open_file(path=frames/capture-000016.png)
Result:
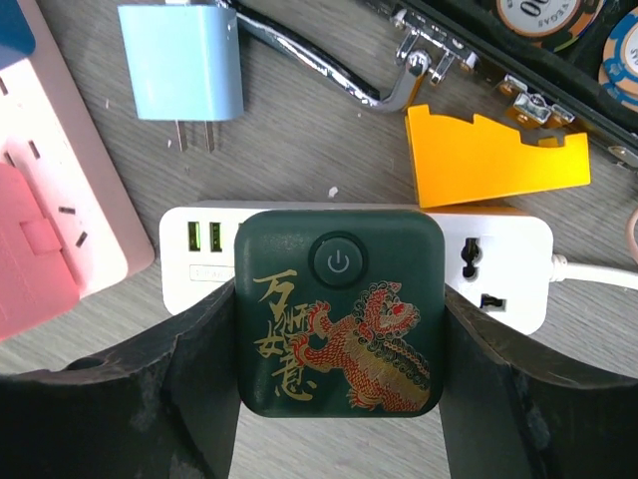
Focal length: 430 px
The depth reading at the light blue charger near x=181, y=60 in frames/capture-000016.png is 16.8 centimetres.
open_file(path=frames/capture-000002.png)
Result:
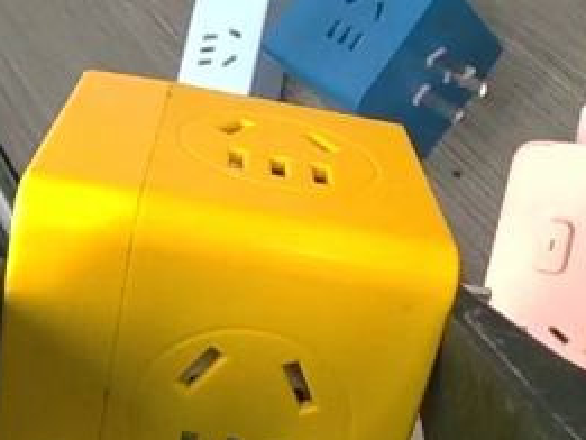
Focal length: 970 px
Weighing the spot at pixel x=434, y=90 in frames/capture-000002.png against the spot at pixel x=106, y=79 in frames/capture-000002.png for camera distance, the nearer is the spot at pixel x=106, y=79 in frames/capture-000002.png.
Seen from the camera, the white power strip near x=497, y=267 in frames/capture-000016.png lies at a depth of 16.5 centimetres.
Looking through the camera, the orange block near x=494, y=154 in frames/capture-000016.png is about 15.6 centimetres away.
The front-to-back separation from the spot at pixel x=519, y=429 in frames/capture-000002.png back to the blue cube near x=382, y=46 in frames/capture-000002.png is 26.0 centimetres.
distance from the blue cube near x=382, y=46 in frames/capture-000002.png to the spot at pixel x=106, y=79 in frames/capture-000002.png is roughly 21.1 centimetres
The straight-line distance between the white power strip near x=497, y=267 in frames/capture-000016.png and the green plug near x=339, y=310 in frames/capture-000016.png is 8.5 centimetres.
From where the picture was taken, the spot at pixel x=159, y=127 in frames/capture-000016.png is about 20.7 centimetres away.
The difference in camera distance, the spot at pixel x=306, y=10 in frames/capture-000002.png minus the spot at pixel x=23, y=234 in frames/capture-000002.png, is 25.8 centimetres.
